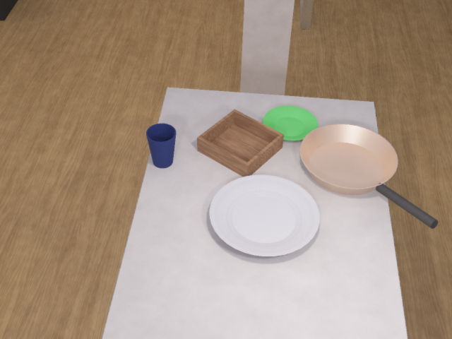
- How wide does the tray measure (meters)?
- Roughly 0.17 meters.
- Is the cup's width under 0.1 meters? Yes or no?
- Yes.
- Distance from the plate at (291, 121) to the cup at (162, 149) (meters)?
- roughly 0.39 meters
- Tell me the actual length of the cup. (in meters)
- I'd put the cup at 0.11 meters.
